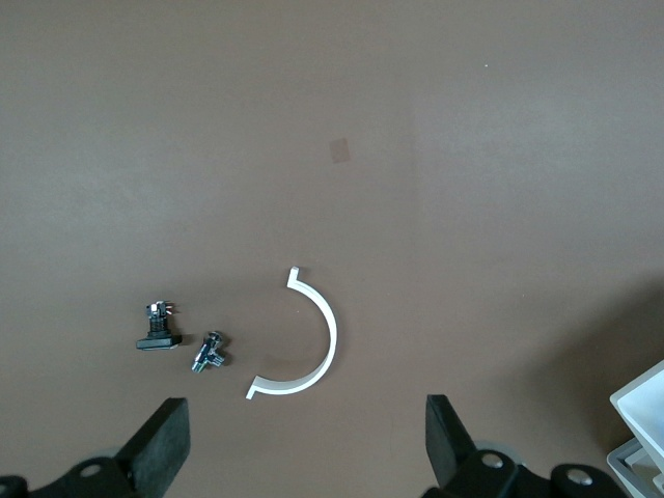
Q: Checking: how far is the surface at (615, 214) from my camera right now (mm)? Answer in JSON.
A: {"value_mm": 524}
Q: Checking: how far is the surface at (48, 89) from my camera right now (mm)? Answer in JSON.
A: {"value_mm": 536}
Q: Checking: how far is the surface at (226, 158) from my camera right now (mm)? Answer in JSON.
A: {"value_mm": 537}
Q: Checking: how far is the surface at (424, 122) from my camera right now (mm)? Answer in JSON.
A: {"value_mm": 521}
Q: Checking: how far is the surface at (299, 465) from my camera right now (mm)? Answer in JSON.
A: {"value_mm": 587}
